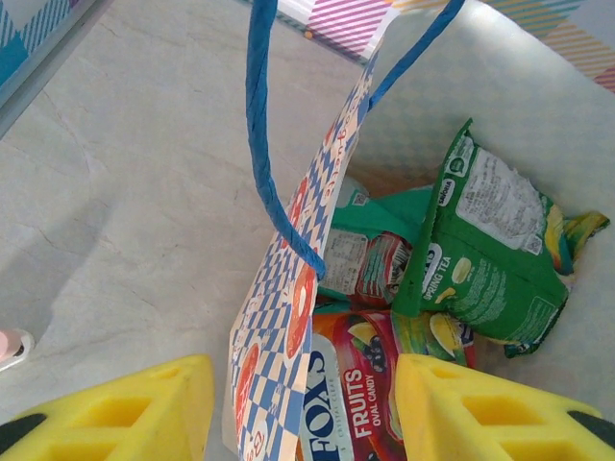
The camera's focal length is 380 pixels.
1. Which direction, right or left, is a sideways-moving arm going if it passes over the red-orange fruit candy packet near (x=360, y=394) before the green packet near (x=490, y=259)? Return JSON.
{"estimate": "right"}
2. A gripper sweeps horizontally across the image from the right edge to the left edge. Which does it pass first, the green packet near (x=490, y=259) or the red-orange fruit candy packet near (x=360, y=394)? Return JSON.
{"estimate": "the green packet"}
